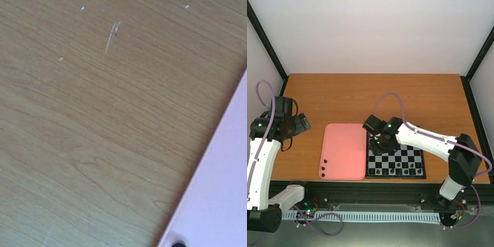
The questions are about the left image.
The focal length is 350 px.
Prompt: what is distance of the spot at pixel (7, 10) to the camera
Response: roughly 329 mm

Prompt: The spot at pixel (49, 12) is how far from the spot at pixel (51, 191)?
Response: roughly 170 mm

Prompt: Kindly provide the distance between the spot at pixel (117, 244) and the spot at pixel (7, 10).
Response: roughly 243 mm

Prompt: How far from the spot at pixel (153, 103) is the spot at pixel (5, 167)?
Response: roughly 149 mm

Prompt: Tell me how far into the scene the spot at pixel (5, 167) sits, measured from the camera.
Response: roughly 325 mm

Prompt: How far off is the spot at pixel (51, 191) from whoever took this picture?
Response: roughly 326 mm

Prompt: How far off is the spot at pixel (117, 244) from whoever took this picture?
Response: roughly 327 mm

